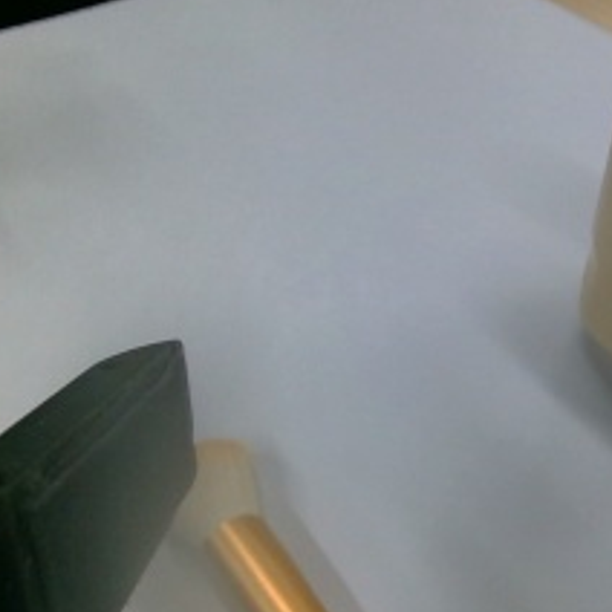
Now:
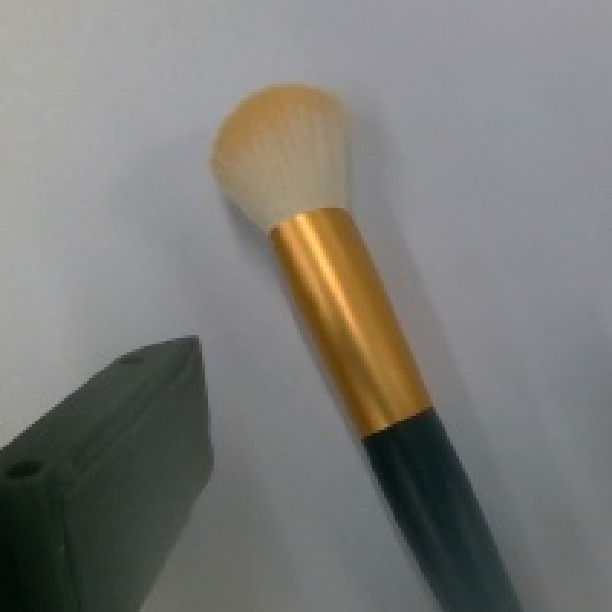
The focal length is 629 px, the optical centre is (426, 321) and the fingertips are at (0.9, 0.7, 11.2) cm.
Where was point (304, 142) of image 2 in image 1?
[221, 472]
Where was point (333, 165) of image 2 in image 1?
[244, 487]
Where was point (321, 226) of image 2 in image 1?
[240, 528]
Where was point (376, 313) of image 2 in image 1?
[292, 581]
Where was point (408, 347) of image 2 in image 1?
[322, 604]
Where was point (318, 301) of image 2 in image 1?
[245, 583]
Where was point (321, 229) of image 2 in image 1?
[240, 530]
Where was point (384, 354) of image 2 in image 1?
out of view
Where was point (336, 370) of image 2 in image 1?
out of view
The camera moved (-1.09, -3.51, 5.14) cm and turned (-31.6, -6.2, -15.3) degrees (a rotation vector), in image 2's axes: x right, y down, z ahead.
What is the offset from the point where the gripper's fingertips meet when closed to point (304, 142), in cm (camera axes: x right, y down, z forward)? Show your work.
In image 1: (221, 472)
Lens distortion: small
With the camera's turn undone = (221, 472) rotated by (31.6, 6.2, 15.3) degrees = (302, 67)
Disparity in y = 67 - 142 = -75 px
Pixels from centre = 67 - 321 = -254 px
Depth = (focal length * move down - pixels from centre * move ahead) / disparity = (629 * (-3.51) - (-254) * 5.14) / (-75) = (-2207.79 - (-1305.56)) / (-75) = -902.23 / (-75) = 12.0 cm
Right of the camera = (x - centre x) * depth / focal length = (304 - 426) * 12.0 / 629 = -2.3 cm
Down from the camera = (y - centre y) * depth / focal length = (142 - 321) * 12.0 / 629 = -3.4 cm
From the fingertips = (right, down, depth) - fingertips = (-2.3, -3.4, 12.0) - (0.9, 0.7, 11.2) = (-3.2, -4.1, 0.8) cm
Between the fingers? no
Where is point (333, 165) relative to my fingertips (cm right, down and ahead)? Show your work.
In image 1: (244, 487)
Lens distortion: small
With the camera's turn undone = (244, 487) rotated by (31.6, 6.2, 15.3) degrees = (323, 89)
Disparity in y = 89 - 165 = -76 px
Pixels from centre = 89 - 321 = -232 px
Depth = (focal length * move down - pixels from centre * move ahead) / disparity = (629 * (-3.51) - (-232) * 5.14) / (-76) = (-2207.79 - (-1192.48)) / (-76) = -1015.31 / (-76) = 13.4 cm
Right of the camera = (x - centre x) * depth / focal length = (333 - 426) * 13.4 / 629 = -2.0 cm
Down from the camera = (y - centre y) * depth / focal length = (165 - 321) * 13.4 / 629 = -3.3 cm
From the fingertips = (right, down, depth) - fingertips = (-2.0, -3.3, 13.4) - (0.9, 0.7, 11.2) = (-2.9, -4.0, 2.2) cm
Between the fingers? no
